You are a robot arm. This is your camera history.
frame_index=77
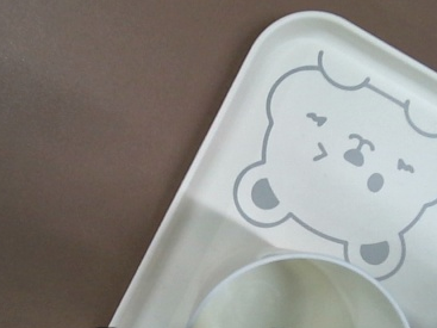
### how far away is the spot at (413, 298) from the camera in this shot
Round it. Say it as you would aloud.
nine inches

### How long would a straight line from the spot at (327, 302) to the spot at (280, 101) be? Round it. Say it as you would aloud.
four inches

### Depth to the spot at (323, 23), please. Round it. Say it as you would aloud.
nine inches

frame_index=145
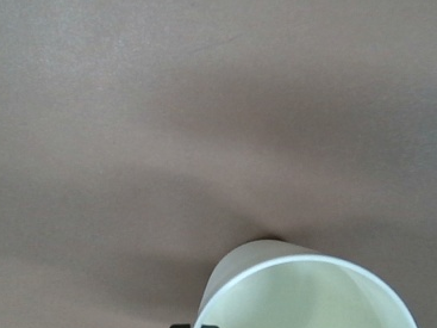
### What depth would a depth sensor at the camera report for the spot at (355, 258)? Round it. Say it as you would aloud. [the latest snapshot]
nine inches

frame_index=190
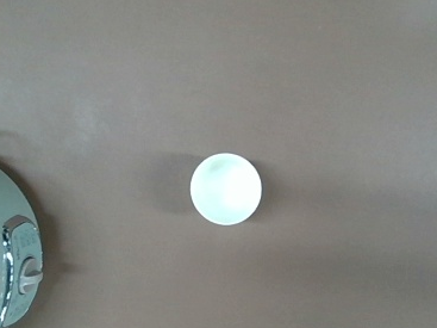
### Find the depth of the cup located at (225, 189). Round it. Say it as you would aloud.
twenty inches

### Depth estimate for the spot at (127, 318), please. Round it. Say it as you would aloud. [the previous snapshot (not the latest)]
nine inches

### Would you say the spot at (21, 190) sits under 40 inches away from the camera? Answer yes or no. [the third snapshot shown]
yes

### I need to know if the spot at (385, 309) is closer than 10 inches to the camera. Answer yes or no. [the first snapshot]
yes

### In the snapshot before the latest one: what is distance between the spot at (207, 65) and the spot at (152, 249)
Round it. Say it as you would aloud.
four inches

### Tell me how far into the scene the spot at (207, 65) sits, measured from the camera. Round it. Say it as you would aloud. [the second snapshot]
eight inches

